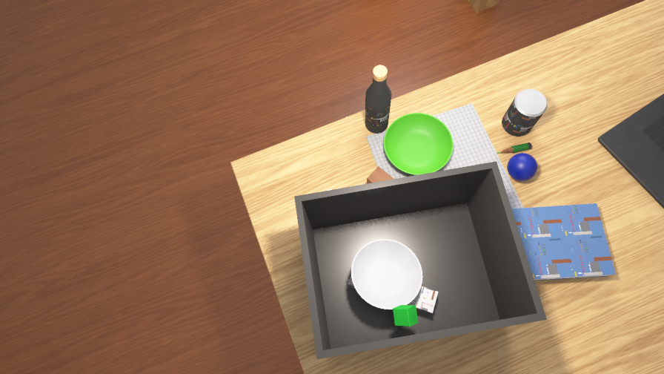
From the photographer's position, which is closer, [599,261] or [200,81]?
[599,261]

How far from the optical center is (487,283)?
99.8 cm

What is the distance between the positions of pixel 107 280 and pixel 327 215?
4.171ft

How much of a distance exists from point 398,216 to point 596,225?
1.452 feet

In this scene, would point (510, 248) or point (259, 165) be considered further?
point (259, 165)

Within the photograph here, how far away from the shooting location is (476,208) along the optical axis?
1003mm

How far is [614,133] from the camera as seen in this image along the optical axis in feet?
3.586

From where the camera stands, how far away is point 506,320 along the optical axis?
0.764m

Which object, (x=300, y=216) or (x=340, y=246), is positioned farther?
(x=340, y=246)

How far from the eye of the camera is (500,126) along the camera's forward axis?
1.131 meters

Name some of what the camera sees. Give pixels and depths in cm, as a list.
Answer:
- marker [517, 148]: 109.0 cm
- cube [405, 315]: 86.8 cm
- can [524, 112]: 102.0 cm

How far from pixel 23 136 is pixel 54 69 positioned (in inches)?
14.57

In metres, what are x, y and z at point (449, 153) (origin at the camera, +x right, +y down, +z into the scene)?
(0.284, -0.080, 1.076)

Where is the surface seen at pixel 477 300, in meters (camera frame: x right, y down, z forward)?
(0.323, 0.252, 0.986)

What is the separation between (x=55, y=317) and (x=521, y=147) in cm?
181.6

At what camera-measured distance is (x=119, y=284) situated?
1.802 meters

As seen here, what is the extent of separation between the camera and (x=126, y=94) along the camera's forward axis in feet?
6.939

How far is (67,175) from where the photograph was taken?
6.518ft
